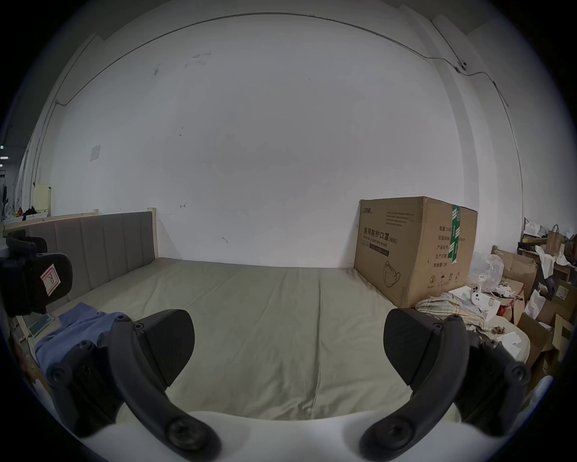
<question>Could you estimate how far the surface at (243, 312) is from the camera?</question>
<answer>58.0 cm.</answer>
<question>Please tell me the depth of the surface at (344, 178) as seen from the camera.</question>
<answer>109.7 cm.</answer>
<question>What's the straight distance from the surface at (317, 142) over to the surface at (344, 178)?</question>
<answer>31.0 cm.</answer>
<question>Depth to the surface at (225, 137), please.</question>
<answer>100.8 cm.</answer>
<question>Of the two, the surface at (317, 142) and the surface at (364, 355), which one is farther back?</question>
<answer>The surface at (317, 142).</answer>
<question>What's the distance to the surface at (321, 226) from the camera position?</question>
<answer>113.8 cm.</answer>
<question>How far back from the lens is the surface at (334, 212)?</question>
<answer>113.0 cm.</answer>
